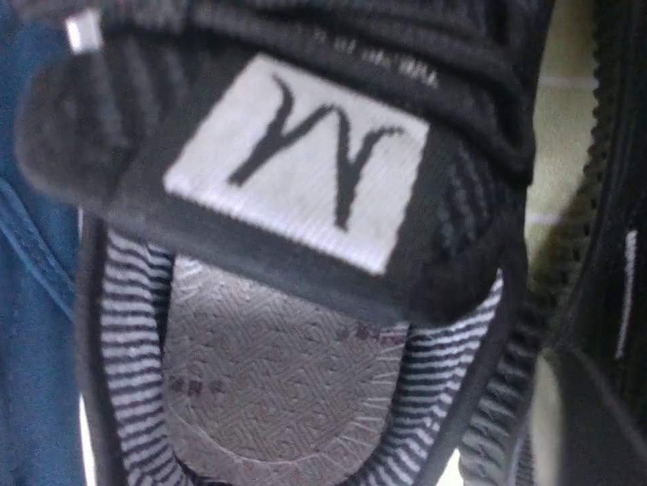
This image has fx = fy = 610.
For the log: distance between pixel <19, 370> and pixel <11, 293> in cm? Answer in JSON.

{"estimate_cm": 2.1}

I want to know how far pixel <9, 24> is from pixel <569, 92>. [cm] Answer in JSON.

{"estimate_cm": 14.7}

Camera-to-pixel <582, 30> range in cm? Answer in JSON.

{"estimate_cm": 16.9}

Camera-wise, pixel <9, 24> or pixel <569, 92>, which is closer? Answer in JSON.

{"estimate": "pixel <9, 24>"}

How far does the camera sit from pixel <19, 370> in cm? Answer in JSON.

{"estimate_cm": 15.7}

